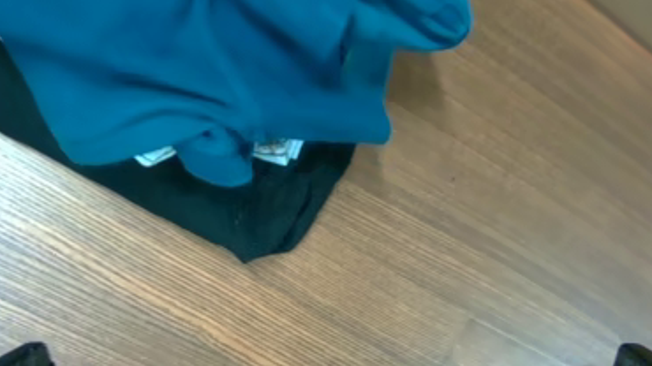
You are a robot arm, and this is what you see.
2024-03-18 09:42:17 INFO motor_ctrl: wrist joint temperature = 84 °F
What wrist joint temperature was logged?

The logged wrist joint temperature was 84 °F.

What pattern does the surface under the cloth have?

Streaky wood grain

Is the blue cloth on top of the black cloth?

Yes, it overlaps it.

Between the black garment at (233, 206) and pixel (67, 125), which is further from where the shot was taken?

the black garment at (233, 206)

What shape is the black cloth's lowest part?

It comes to a blunt, rounded corner.

